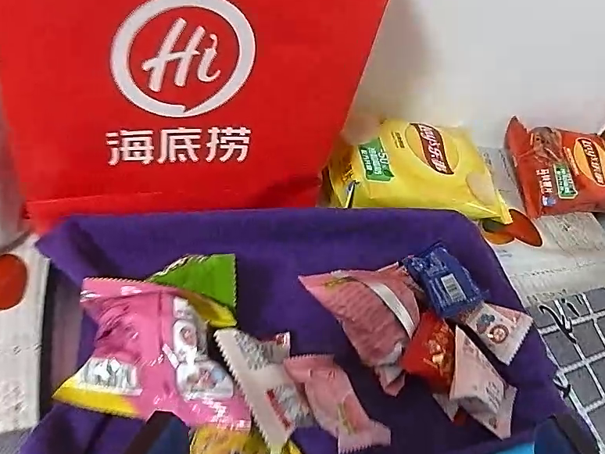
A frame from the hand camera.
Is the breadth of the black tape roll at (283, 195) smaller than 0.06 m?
not in frame
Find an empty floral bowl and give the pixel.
not found
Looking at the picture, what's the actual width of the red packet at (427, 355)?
0.033 m
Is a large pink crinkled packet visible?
yes
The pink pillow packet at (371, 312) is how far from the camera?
0.305 m
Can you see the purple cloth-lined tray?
yes
